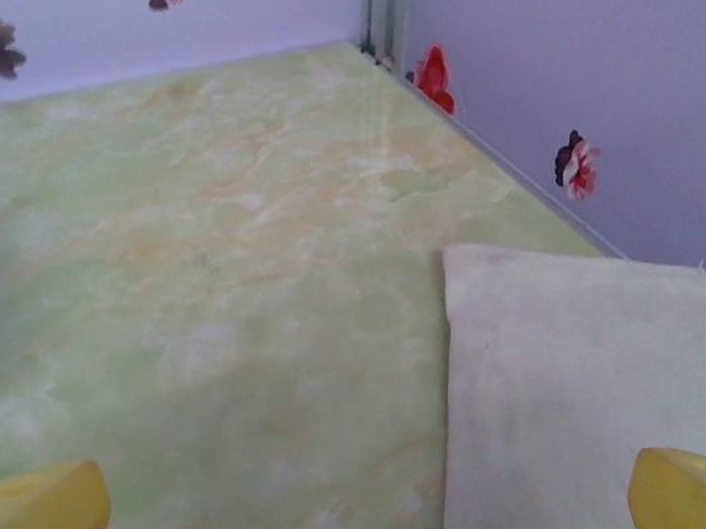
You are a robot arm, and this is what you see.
- the pale cloth at (570, 397) depth value (meters): 0.20
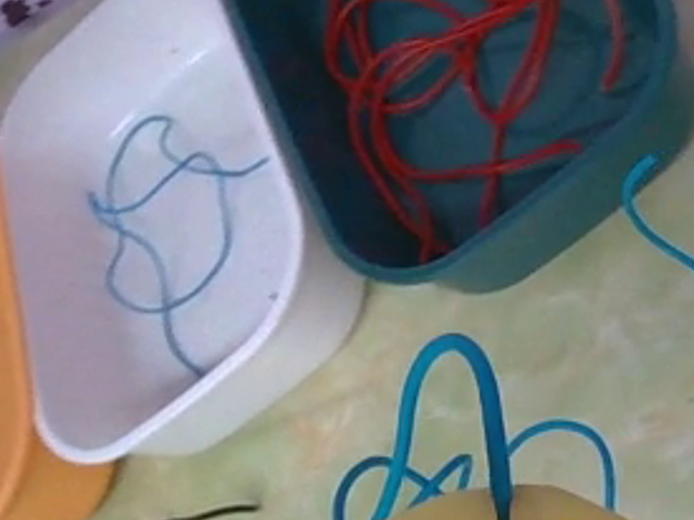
- the point at (190, 31) depth value (meters): 0.56
